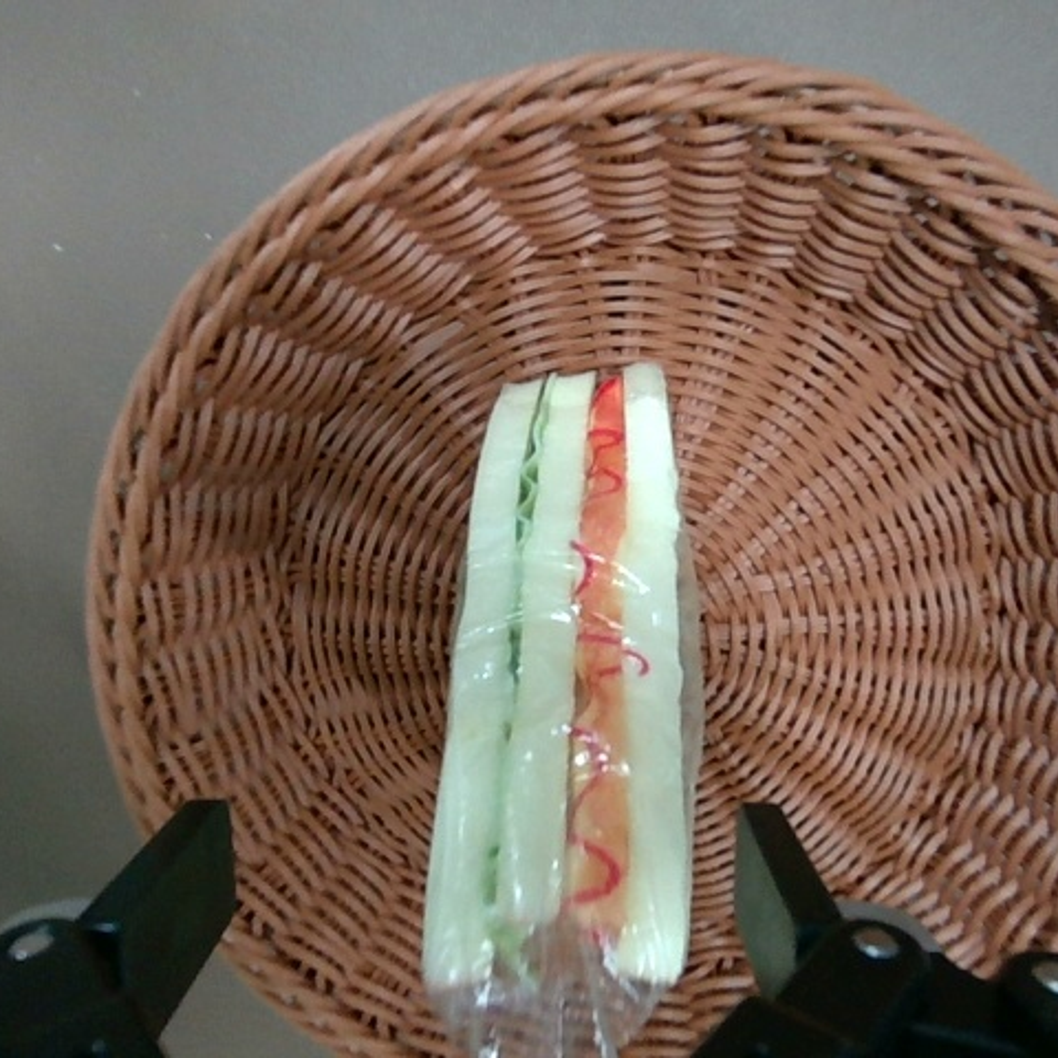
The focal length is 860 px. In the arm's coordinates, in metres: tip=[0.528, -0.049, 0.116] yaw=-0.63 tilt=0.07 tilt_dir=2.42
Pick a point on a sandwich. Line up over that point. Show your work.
Sandwich: pixel (569, 684)
Spot straight below the gripper: (491, 813)
Gap right in the image: about 0.015 m
Gap up in the image: about 0.021 m
Image right, in the arm's axes = (cos(yaw), sin(yaw)) = (cos(-0.63), sin(-0.63)) = (0.808, -0.589)
Image up, in the arm's axes = (-sin(yaw), cos(yaw)) = (0.589, 0.808)
Move = gap right * image right + gap up * image up = 0.015 * (0.808, -0.589) + 0.021 * (0.589, 0.808) = (0.024, 0.008) m
New position = tip + move = (0.528, -0.049) + (0.024, 0.008) = (0.552, -0.041) m
Distance to move = sqrt(0.024^2 + 0.008^2) = 0.025 m
Lined up before moving (within 0.02 m)? 0.025 >= 0.02, so no
